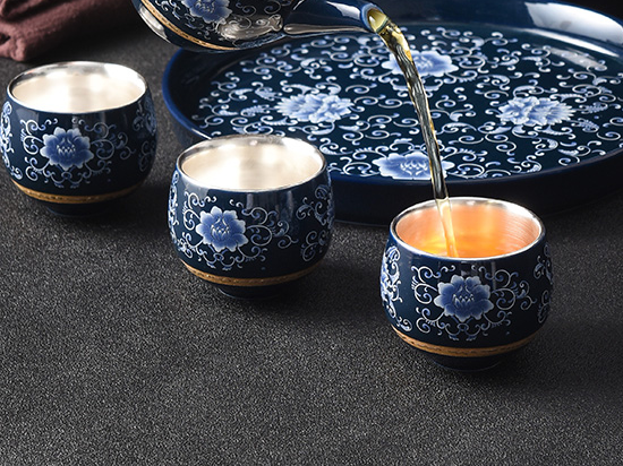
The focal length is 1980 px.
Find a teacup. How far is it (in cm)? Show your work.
Position in the image: (466, 281)
Endpoints: (384, 301), (549, 260)
Apparent span = √((549 - 384)² + (301 - 260)²) = 170 px
True span ≈ 6.3 cm
Distance = focal length · true span / apparent span = 1980 · 6.3 / 170 = 73.4 cm
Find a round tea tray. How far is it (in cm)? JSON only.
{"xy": [480, 92], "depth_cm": 96.3}
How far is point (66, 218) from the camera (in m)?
0.862
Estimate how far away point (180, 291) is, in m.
0.803
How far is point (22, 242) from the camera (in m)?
0.841
